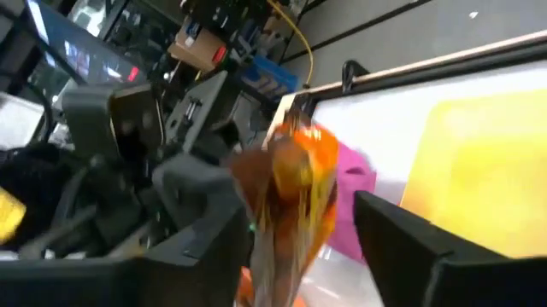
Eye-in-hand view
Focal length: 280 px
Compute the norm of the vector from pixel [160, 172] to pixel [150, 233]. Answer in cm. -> Close to 3.1 centimetres.
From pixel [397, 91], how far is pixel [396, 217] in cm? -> Best guess: 45.4 centimetres.
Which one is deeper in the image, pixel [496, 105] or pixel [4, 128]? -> Pixel [4, 128].
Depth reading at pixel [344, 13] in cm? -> About 242.4 centimetres.
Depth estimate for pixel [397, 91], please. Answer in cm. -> I'd estimate 48.0 centimetres.
